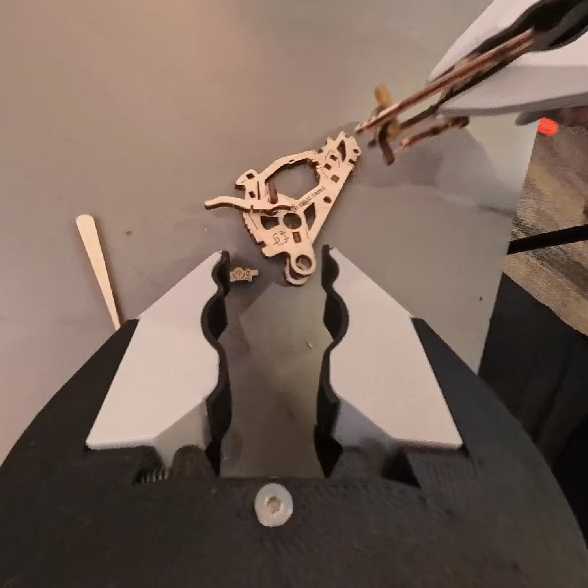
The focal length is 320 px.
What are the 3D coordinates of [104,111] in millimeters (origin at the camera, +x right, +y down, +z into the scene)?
(-87, -84, 138)

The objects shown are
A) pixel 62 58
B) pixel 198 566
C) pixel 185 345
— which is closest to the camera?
pixel 198 566

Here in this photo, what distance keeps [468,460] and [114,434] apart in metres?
0.07

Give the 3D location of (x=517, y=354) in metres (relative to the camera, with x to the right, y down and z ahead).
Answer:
(0.178, 0.048, 0.269)

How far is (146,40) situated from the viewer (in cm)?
14.8

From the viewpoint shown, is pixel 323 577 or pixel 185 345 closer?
pixel 323 577

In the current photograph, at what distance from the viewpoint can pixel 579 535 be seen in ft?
0.18

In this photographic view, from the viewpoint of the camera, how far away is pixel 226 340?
0.15 meters

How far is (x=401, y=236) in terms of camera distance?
20.4cm

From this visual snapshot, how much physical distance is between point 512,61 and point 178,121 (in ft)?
0.46

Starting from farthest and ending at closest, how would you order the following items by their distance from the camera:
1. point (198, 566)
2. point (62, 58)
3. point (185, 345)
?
point (62, 58), point (185, 345), point (198, 566)

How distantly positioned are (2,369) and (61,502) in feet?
0.33

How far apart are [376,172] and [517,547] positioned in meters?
0.19

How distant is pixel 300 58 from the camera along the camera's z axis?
18.3 cm

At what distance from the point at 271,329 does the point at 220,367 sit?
0.09 m

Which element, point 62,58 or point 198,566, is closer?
point 198,566

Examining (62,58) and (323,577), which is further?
(62,58)

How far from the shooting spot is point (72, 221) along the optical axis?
130 millimetres

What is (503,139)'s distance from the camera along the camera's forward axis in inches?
9.95

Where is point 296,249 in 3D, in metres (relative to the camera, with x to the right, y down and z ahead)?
(0.000, -0.022, 0.155)

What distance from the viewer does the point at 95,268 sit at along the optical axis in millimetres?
129

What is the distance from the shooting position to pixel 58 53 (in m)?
0.13

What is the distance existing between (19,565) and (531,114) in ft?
0.72
